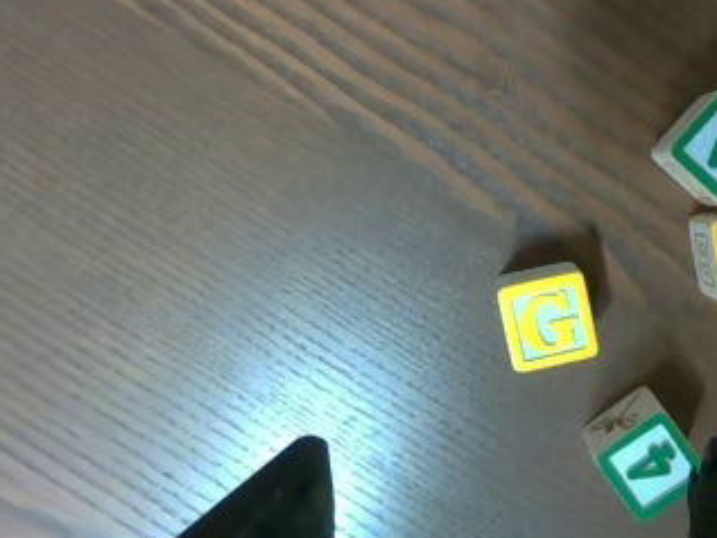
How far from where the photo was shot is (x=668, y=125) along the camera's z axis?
0.257m

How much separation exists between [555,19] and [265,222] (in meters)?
0.133

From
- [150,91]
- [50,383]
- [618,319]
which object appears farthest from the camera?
[50,383]

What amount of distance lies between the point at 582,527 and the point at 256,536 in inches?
9.58

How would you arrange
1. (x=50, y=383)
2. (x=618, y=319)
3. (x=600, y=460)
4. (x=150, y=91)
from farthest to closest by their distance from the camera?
1. (x=50, y=383)
2. (x=150, y=91)
3. (x=618, y=319)
4. (x=600, y=460)

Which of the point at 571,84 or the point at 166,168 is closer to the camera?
the point at 571,84

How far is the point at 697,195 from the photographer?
25.0cm

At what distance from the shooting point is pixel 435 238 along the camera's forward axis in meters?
0.278

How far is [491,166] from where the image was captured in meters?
0.271

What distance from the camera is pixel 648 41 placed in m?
0.255

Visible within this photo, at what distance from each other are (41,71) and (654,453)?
0.263 metres

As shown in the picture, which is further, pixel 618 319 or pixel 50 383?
pixel 50 383

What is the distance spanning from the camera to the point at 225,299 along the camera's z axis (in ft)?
0.969

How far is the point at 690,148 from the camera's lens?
229 mm

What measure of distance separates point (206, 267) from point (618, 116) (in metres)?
0.166

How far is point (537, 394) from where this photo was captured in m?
0.279

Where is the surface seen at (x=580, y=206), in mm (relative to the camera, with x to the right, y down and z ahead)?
(83, -23, 267)

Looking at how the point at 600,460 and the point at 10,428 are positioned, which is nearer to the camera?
the point at 600,460

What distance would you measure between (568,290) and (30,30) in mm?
220

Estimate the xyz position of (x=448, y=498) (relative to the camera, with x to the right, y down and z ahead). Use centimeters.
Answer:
(3.6, 8.9, 29.1)

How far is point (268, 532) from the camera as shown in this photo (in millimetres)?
76

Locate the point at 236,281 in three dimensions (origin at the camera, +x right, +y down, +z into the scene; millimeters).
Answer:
(-44, 4, 294)

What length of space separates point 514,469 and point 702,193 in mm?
128
